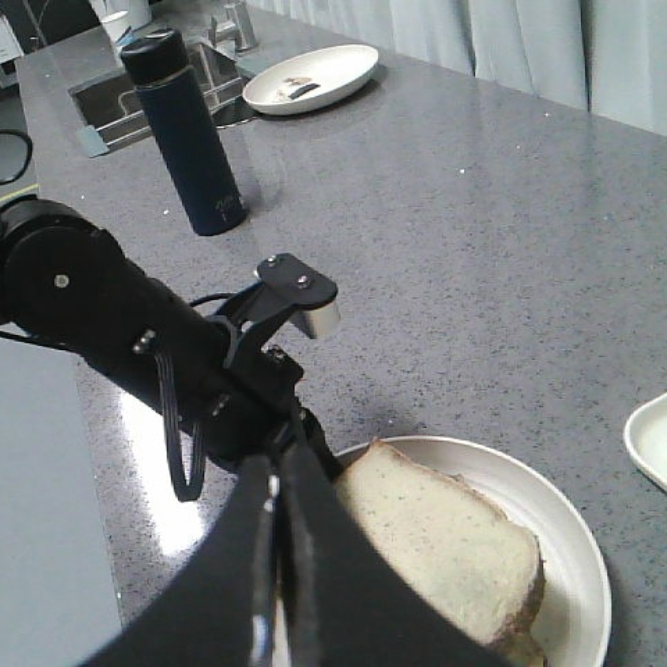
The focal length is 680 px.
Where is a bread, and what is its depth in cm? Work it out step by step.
Position in the image: (441, 534)
Endpoints: (350, 465), (536, 612)
Size in the image = √((536 − 350)² + (612 − 465)²) = 237 px
Real size ≈ 12.8 cm
Distance = focal length × real size ÷ size in the image = 680 × 12.8 ÷ 237 = 36.7 cm
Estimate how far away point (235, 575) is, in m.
0.08
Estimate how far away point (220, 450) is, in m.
0.37
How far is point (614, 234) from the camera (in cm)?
59.0
